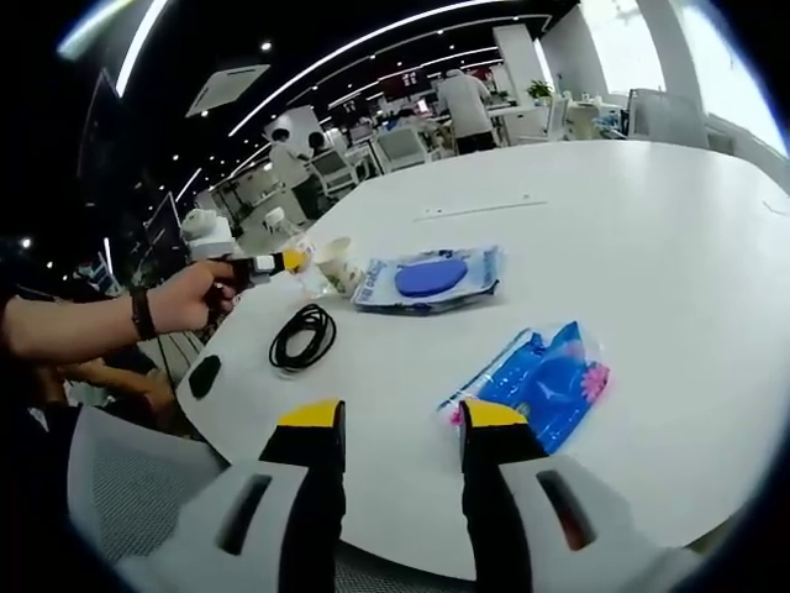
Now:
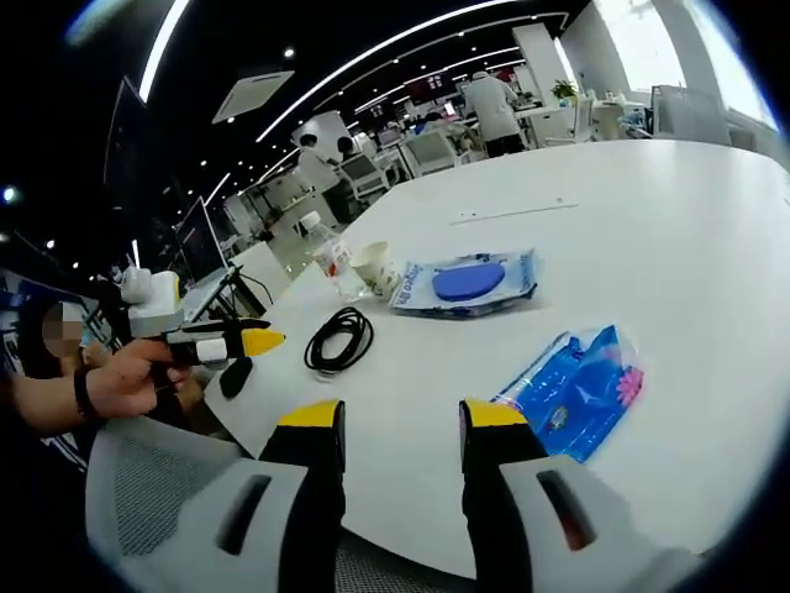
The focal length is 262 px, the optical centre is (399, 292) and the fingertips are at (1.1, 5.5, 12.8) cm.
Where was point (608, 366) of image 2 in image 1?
[572, 362]
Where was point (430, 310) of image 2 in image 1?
[391, 307]
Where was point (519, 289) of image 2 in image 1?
[480, 285]
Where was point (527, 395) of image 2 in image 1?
[488, 392]
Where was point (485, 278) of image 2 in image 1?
[448, 274]
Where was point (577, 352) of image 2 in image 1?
[539, 348]
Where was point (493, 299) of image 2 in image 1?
[454, 295]
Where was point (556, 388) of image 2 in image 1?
[517, 384]
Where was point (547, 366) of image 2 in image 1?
[508, 362]
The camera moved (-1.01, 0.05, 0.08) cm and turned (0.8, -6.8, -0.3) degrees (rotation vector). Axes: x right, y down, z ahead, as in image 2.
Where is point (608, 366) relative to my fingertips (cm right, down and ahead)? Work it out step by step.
Same point in image 1: (572, 362)
Lens distortion: too large to triangulate
Depth ≈ 15.7 cm
Right of the camera ≈ 17.2 cm
Down from the camera ≈ 6.1 cm
Offset = (right, down, depth) - fingertips = (17.2, 6.1, 15.7) - (1.1, 5.5, 12.8) = (16.1, 0.6, 2.9) cm
Would the fingertips close on that exact spot? no
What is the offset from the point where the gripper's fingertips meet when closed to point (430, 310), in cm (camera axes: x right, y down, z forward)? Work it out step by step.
Same point in image 1: (391, 307)
Lens distortion: small
Without the rotation = (391, 307) rotated by (-0.8, 6.8, 0.3) degrees = (422, 311)
Disparity in x = 422 - 430 = -8 px, too small to triangulate
Depth ≈ 35.1 cm
Right of the camera = (x - centre x) · depth / focal length = (430 - 399) · 35.1 / 262 = 4.2 cm
Down from the camera = (y - centre y) · depth / focal length = (310 - 292) · 35.1 / 262 = 2.4 cm
Offset = (right, down, depth) - fingertips = (4.2, 2.4, 35.1) - (1.1, 5.5, 12.8) = (3.1, -3.1, 22.3) cm
Would the fingertips close on that exact spot? no
